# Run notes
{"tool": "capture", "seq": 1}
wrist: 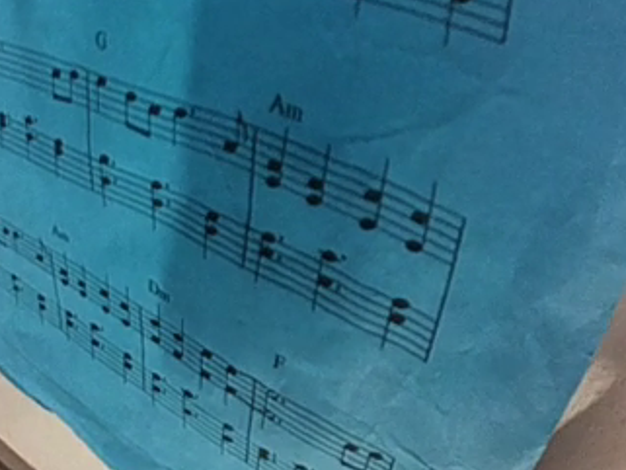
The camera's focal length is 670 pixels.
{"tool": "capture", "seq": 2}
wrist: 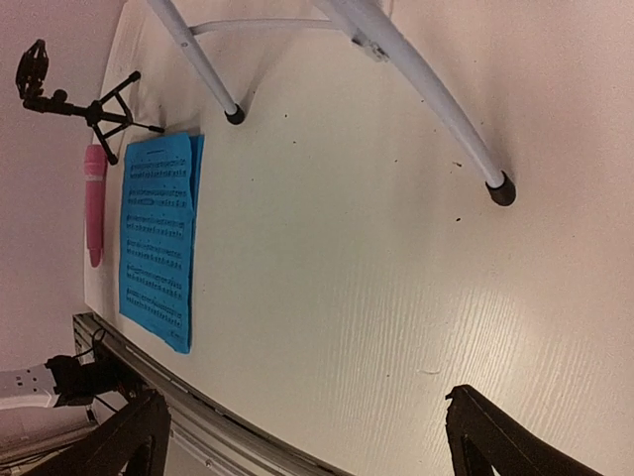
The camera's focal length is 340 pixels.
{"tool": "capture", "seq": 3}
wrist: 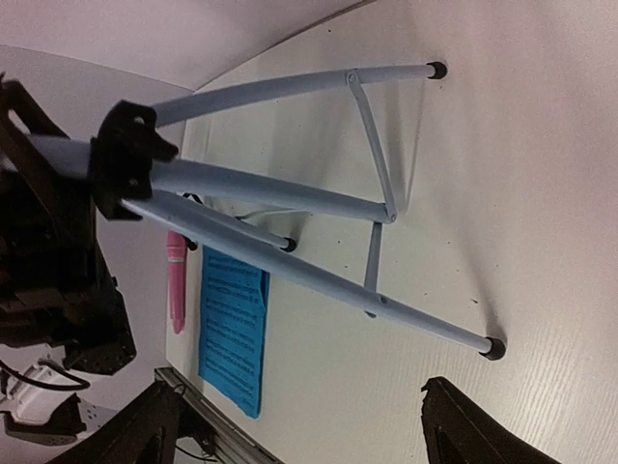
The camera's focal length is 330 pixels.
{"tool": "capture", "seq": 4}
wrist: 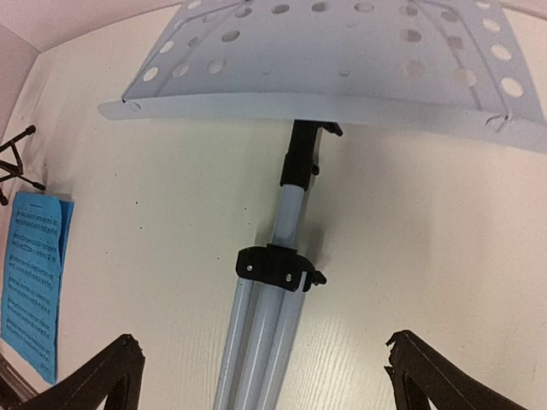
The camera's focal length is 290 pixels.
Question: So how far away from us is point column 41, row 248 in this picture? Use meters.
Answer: 0.370

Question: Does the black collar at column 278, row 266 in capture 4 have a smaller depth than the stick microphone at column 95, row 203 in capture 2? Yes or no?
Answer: yes

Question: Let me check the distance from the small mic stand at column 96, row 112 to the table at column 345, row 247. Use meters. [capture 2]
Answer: 0.435

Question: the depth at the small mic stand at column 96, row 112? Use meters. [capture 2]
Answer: 0.432

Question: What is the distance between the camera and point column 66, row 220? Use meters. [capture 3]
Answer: 0.131

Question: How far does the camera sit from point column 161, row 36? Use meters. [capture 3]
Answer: 0.529

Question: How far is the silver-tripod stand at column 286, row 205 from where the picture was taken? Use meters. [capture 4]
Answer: 0.235

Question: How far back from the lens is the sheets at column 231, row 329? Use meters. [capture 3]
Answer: 0.561

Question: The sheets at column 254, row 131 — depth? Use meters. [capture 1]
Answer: 0.084

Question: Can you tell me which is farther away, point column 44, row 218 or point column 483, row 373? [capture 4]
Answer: point column 44, row 218

